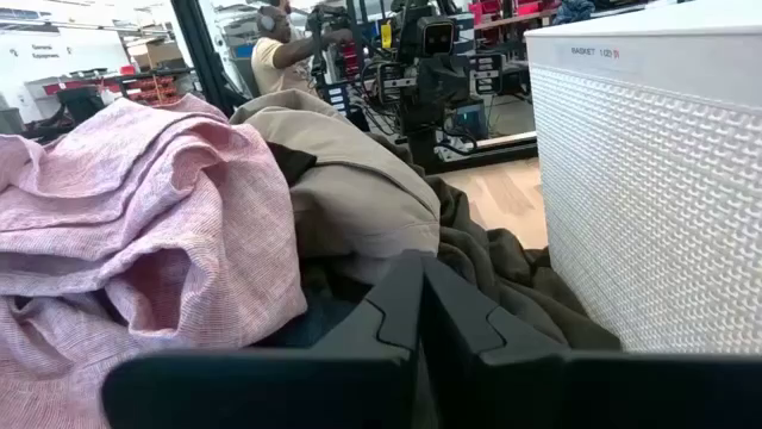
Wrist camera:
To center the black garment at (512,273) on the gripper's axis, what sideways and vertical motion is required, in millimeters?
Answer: 108 millimeters to the right, 113 millimeters down
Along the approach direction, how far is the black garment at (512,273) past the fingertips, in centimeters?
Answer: 20.7 centimeters
